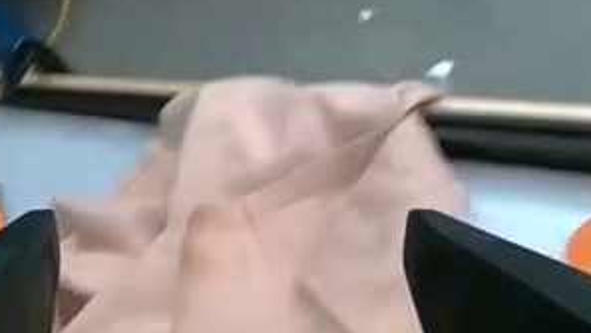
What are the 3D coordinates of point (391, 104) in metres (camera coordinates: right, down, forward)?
(0.051, -0.035, 0.373)

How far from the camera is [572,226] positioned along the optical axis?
1.062ft

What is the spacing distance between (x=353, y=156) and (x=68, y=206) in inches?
7.35

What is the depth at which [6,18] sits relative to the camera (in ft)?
8.320

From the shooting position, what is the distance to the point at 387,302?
301mm

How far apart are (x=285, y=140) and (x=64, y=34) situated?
7.597 feet

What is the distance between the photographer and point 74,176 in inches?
19.13

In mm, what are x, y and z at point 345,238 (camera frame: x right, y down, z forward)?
(23, 35, 332)

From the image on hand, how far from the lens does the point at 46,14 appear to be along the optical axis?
263.9 cm

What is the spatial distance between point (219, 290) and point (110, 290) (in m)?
0.056

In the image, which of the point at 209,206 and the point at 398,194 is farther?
the point at 209,206

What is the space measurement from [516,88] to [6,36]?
2.015 metres

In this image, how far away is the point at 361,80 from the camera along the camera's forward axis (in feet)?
5.472

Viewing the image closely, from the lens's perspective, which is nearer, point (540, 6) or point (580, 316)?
point (580, 316)

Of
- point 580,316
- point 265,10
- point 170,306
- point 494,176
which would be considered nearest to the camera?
point 580,316

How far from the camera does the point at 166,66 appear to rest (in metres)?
2.039

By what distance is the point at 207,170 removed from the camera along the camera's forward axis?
39.2cm
